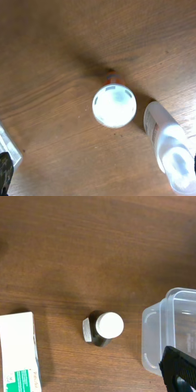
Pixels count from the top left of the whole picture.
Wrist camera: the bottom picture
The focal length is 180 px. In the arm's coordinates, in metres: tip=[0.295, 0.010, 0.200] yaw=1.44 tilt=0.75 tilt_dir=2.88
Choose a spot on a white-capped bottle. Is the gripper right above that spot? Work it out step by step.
White-capped bottle: pixel (102, 328)
Spot straight below the gripper: (61, 350)
Gap right in the image ≈ 0.042 m
Gap up in the image ≈ 0.026 m
Image right, in the arm's axes = (cos(yaw), sin(yaw)) = (cos(1.44), sin(1.44)) = (0.130, 0.991)
Image up, in the arm's axes = (-sin(yaw), cos(yaw)) = (-0.991, 0.130)
Move = gap right × image right + gap up × image up = 0.042 × (0.130, 0.991) + 0.026 × (-0.991, 0.130) = (-0.020, 0.045) m
Target = tip + move = (0.295, 0.010) + (-0.020, 0.045) = (0.275, 0.055) m
Length of the move = √((-0.020)² + 0.045²) = 0.049 m
Lined up (within 0.02 m)? 0.049 ≥ 0.02, so no
